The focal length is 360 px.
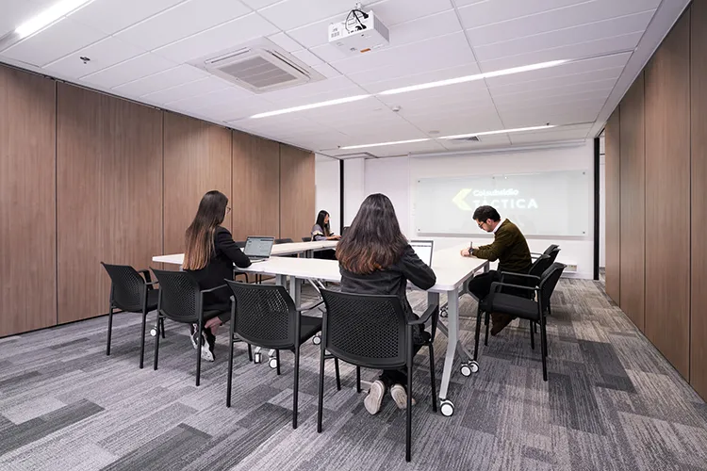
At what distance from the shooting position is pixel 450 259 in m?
3.51

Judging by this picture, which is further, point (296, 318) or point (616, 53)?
point (616, 53)

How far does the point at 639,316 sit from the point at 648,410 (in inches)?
74.9

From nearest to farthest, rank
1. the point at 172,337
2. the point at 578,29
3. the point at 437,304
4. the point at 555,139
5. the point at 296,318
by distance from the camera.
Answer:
the point at 296,318 < the point at 437,304 < the point at 578,29 < the point at 172,337 < the point at 555,139

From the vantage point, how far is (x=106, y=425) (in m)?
2.03

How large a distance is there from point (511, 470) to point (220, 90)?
4418mm

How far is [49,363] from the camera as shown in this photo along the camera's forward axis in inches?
114

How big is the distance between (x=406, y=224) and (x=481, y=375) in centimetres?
621

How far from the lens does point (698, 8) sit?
236 centimetres

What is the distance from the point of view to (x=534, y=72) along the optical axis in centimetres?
367

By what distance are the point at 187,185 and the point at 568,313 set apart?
5426 mm

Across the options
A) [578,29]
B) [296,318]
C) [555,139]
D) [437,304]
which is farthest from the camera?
[555,139]

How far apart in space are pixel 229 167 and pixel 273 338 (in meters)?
4.40

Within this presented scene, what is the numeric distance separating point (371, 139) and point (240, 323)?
5299 millimetres

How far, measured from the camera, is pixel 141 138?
4625mm

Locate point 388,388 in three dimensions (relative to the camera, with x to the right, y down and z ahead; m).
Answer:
(0.23, 0.99, 2.31)

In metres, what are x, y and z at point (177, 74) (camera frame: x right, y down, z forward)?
(-1.83, -1.67, 3.73)

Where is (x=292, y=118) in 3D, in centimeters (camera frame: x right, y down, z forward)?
(-90, -174, 532)

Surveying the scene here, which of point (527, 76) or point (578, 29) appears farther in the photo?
point (527, 76)

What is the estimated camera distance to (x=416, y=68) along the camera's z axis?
3582 mm

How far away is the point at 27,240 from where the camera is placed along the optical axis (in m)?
3.64

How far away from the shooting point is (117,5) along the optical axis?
2.55 meters

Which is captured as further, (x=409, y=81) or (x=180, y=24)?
(x=409, y=81)
